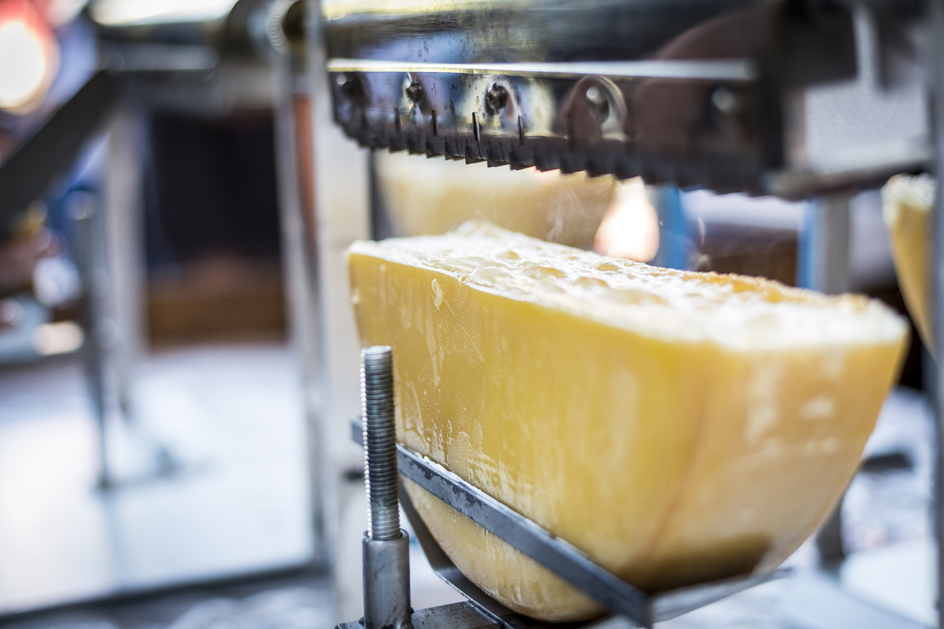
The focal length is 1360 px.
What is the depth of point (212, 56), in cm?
107.3
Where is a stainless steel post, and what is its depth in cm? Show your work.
Pixel: (90, 319)
Endpoints: (81, 192), (104, 485)
Apparent span = sqrt((104 - 81)^2 + (485 - 192)^2) = 294 px
Real span: about 27.7 cm
Distance = focal length * real span / apparent span = 1360 * 27.7 / 294 = 128.1 cm
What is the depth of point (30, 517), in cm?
115.9
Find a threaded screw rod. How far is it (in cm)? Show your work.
Pixel: (379, 441)
Endpoints: (376, 345), (385, 539)
Apparent span = sqrt((385 - 376)^2 + (539 - 345)^2) = 194 px
Real span: about 7.8 cm
Distance = focal length * real span / apparent span = 1360 * 7.8 / 194 = 54.7 cm
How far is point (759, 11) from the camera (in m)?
0.46
